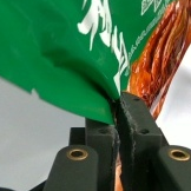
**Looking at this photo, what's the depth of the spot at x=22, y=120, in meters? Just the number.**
0.189

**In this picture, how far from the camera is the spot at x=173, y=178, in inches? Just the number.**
2.4

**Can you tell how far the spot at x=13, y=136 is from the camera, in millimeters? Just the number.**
177

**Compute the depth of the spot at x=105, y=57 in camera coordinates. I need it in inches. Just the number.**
3.5

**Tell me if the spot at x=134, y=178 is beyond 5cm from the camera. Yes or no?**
yes

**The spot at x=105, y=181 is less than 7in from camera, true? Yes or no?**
yes

